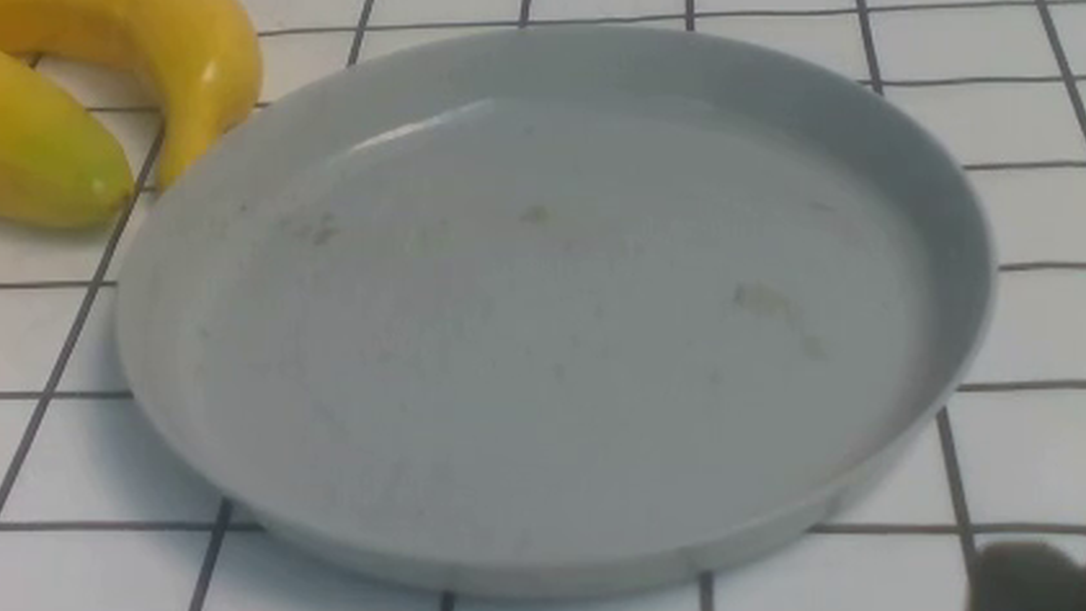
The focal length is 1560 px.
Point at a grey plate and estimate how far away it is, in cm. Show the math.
Position in the image: (527, 313)
Endpoints: (119, 311), (989, 311)
Size in pixels = 989 − 119 = 870 px
Actual size ≈ 18.4 cm
Distance = focal length × actual size ÷ size in pixels = 1560 × 18.4 ÷ 870 = 33.0 cm
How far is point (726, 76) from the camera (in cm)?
39.8
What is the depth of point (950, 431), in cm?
31.6
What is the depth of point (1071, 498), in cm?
30.1
